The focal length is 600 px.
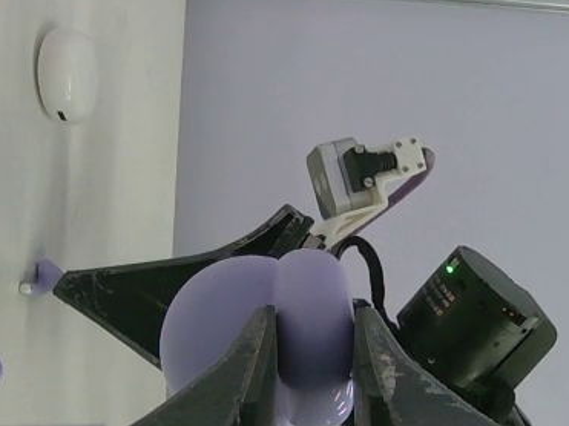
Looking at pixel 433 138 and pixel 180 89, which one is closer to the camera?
pixel 180 89

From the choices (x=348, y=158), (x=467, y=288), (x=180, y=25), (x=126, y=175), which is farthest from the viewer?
(x=180, y=25)

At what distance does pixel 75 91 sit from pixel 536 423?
2.409ft

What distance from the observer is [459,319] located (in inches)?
11.41

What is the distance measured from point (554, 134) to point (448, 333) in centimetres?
62.3

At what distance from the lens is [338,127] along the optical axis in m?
0.819

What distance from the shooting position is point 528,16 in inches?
32.71

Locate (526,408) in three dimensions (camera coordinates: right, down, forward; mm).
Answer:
(330, 267, 782)

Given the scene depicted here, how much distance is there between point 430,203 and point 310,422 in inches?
27.40

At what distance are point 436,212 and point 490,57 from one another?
9.11 inches

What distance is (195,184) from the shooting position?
813 mm

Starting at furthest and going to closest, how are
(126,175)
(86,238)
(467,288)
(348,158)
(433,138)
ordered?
(433,138), (126,175), (86,238), (348,158), (467,288)

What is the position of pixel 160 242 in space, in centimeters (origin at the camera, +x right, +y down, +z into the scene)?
(-13.3, 3.3, 65.5)

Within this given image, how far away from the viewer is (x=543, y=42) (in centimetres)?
82.7

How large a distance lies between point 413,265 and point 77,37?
58.1cm

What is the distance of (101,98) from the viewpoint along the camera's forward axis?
0.419m

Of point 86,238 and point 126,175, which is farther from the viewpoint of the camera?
point 126,175

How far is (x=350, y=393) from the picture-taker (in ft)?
0.470

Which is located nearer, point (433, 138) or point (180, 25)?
point (180, 25)

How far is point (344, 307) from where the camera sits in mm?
143

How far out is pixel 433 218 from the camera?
2.648 feet

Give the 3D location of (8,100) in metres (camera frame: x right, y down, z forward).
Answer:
(-0.123, -0.050, 0.277)

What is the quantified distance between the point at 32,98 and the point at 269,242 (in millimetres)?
135
